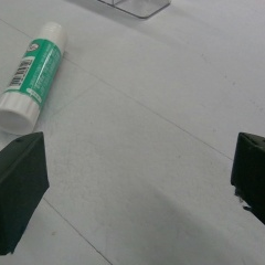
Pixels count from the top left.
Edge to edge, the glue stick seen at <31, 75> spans 2.4 cm.
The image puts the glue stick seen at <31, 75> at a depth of 15.2 cm.
